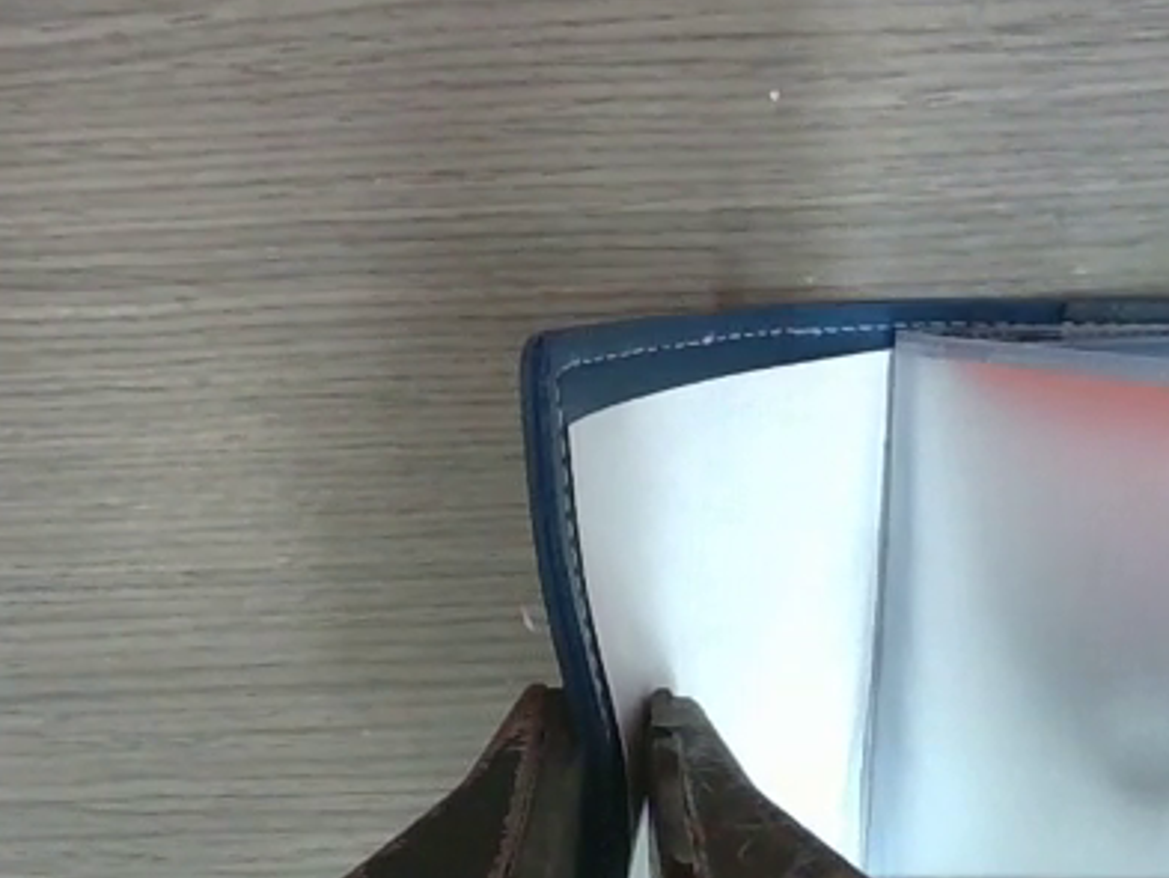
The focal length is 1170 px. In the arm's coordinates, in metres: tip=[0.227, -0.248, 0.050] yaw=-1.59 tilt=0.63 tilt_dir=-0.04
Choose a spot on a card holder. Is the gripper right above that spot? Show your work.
Card holder: pixel (1119, 474)
Going straight down, the gripper lands at: (610, 727)
Error right in the picture ≈ 0.070 m
Error up in the picture ≈ 0.029 m
Picture right, in the arm's axes = (cos(yaw), sin(yaw)) = (cos(-1.59), sin(-1.59)) = (-0.019, -1.000)
Picture up, in the arm's axes = (-sin(yaw), cos(yaw)) = (1.000, -0.019)
Move = error right × picture right + error up × picture up = 0.070 × (-0.019, -1.000) + 0.029 × (1.000, -0.019) = (0.028, -0.071) m
Target = tip + move = (0.227, -0.248) + (0.028, -0.071) = (0.255, -0.319) m
Distance to move = √(0.028² + (-0.071)²) = 0.076 m
Lined up (within 0.02 m)? 0.076 ≥ 0.02, so no
